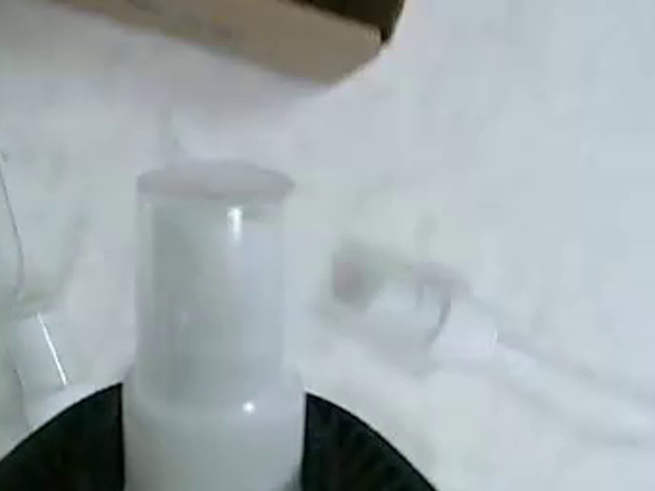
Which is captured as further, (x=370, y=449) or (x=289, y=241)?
(x=289, y=241)

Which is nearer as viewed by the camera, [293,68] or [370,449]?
[370,449]

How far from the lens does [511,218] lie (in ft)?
0.885

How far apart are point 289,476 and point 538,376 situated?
16.5cm

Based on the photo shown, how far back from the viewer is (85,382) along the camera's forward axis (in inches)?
9.68

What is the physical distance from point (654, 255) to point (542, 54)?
0.230 feet

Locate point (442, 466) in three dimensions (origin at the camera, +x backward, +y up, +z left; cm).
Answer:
(-26.6, -6.8, -3.5)

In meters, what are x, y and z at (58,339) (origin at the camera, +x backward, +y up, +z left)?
(-0.243, -0.027, 0.077)

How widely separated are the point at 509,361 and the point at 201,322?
168 mm

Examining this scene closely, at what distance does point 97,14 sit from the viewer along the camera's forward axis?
0.247 m

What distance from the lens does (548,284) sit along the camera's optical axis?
10.71 inches

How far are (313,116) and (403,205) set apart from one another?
38 millimetres

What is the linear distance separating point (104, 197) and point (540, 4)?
5.47 inches

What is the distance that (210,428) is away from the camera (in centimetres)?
11.9

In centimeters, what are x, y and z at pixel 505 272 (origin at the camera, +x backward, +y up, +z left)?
(-26.9, -0.8, -5.4)

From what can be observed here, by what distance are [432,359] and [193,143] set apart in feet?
0.316

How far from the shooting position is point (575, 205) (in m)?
0.273

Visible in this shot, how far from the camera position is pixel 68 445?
0.380 ft

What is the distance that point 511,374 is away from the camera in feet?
0.888

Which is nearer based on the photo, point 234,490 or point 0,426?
point 234,490

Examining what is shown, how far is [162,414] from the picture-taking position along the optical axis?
0.119 metres
